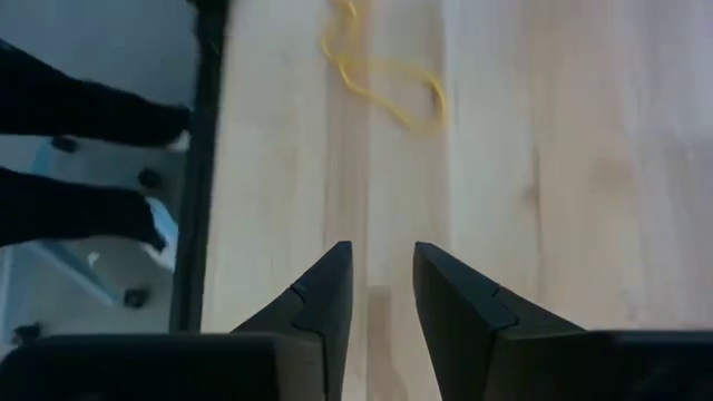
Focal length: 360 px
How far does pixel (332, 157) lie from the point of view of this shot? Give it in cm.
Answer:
around 20.9 centimeters
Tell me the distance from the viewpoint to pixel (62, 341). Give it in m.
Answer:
around 0.034 meters
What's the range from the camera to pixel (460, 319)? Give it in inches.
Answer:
around 2.9 inches
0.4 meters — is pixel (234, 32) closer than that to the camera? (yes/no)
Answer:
yes
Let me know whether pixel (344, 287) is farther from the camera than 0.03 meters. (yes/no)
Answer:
yes
